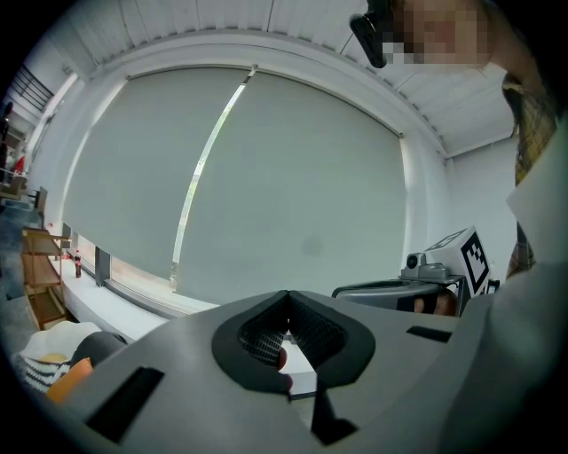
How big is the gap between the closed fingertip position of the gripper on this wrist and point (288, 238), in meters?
0.66

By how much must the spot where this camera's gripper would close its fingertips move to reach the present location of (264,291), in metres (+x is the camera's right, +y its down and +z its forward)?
(-0.125, 0.325, 0.613)

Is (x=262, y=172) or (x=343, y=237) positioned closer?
(x=262, y=172)

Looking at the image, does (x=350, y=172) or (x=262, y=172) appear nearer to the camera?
(x=262, y=172)

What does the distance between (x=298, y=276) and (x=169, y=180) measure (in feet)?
3.19

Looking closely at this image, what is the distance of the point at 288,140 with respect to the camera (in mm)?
815

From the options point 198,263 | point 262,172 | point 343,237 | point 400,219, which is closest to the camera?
point 198,263

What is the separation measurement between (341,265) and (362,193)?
56.1 centimetres

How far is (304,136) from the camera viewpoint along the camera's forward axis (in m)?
0.84

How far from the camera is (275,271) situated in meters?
0.74

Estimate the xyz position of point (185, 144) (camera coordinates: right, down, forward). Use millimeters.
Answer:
(-631, -521, 666)

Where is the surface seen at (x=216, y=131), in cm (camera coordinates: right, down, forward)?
(-44.0, -61.8, 71.5)

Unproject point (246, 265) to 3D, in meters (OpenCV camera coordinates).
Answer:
(-0.212, 0.221, 0.712)

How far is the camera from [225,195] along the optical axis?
27.95 inches

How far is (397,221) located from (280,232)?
3.559 feet

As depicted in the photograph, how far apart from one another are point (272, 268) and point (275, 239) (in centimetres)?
16.4

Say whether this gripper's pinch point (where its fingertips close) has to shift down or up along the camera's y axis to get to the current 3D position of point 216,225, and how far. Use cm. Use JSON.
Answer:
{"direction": "up", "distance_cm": 5.5}

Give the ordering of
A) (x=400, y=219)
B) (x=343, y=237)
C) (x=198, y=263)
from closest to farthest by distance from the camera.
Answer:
1. (x=198, y=263)
2. (x=343, y=237)
3. (x=400, y=219)

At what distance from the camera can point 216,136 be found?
0.71 meters

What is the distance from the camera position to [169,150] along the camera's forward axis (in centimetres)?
63.9

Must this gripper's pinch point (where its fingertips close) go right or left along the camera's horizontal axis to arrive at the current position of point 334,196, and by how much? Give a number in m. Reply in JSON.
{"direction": "right", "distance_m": 0.326}

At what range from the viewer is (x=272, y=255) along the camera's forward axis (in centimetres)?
74.6

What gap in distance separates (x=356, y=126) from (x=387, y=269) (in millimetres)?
1310

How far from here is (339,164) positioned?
890 millimetres

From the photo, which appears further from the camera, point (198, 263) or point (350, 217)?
point (350, 217)

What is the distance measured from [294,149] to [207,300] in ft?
3.54

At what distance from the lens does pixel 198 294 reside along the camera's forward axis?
639 mm
